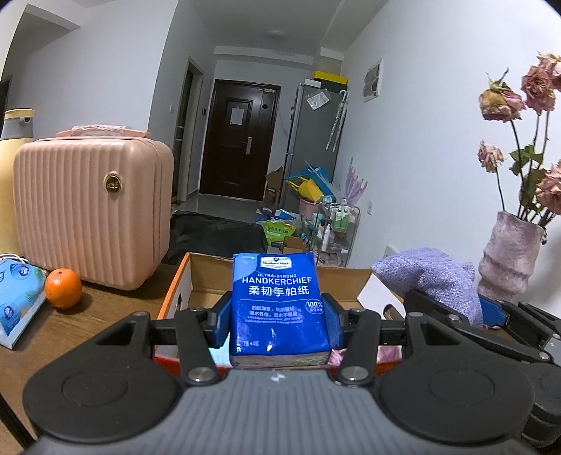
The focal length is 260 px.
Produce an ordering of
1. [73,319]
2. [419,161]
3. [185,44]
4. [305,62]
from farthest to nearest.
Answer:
[305,62] > [185,44] > [419,161] > [73,319]

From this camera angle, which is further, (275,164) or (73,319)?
(275,164)

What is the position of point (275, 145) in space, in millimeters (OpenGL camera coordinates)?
(-71, 1569, -4485)

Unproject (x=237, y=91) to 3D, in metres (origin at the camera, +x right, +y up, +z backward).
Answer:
(-0.741, 2.521, -4.126)

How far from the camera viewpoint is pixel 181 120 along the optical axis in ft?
10.951

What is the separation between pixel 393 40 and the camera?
1.427 meters

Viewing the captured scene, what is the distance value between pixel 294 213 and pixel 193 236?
71.16 inches

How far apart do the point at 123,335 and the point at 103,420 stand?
0.160 feet

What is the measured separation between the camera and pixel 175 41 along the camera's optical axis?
2.141 metres

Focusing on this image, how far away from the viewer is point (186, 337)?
80 millimetres

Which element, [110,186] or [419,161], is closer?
[110,186]

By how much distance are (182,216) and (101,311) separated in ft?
3.057

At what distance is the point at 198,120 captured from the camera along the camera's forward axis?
380.0 cm

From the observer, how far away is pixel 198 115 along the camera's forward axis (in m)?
3.763

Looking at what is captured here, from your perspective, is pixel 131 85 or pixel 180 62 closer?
pixel 131 85

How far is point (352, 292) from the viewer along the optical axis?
465mm

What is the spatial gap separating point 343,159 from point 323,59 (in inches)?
67.58

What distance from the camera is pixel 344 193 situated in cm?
238.2

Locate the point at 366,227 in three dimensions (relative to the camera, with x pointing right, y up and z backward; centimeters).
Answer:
(62.2, 4.5, -180.6)

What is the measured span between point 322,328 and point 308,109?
2.915m

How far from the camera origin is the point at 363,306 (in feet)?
1.463

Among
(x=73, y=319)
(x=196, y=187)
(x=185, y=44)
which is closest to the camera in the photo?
(x=73, y=319)

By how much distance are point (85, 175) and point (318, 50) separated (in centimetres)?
395.1
